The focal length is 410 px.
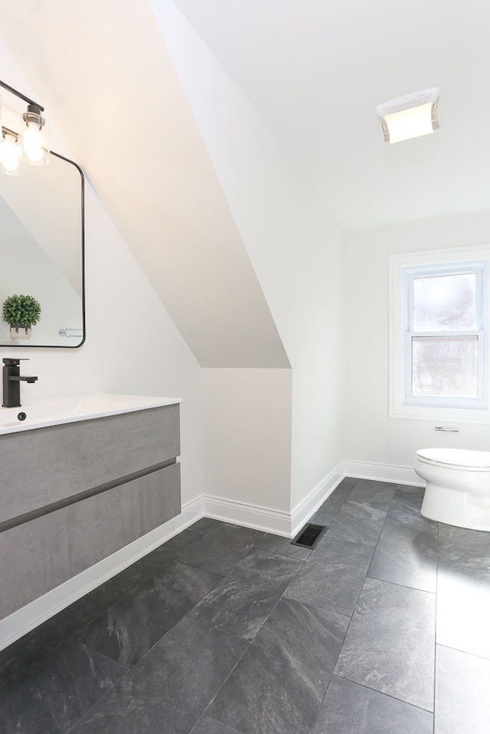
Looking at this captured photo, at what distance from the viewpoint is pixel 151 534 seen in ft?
7.50

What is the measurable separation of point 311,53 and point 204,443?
2.16m

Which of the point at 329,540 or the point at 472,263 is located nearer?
the point at 329,540

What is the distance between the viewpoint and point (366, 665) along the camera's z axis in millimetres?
1466

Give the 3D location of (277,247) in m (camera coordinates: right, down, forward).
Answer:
(0.18, -0.65, 2.24)

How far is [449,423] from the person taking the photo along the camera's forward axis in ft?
10.9

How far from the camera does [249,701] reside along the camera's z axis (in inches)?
51.6

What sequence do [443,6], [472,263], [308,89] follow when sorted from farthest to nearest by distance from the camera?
1. [472,263]
2. [308,89]
3. [443,6]

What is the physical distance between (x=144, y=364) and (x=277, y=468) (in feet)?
3.38

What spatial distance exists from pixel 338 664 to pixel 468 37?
229cm

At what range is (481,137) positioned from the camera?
212 cm

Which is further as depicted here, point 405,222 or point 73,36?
point 405,222

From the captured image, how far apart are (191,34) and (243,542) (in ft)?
7.88

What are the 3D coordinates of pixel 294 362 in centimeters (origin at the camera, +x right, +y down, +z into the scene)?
(30, -3, 253)

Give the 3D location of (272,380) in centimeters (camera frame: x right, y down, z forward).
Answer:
(17, 8, 254)

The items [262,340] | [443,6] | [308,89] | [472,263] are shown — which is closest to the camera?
[443,6]

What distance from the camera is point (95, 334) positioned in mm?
1944

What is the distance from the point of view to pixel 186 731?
3.94 ft

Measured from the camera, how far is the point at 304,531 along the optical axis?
2557 millimetres

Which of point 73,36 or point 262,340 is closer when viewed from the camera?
point 73,36

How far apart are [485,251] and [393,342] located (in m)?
0.95

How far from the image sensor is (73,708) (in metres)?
1.27

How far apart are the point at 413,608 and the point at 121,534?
131cm
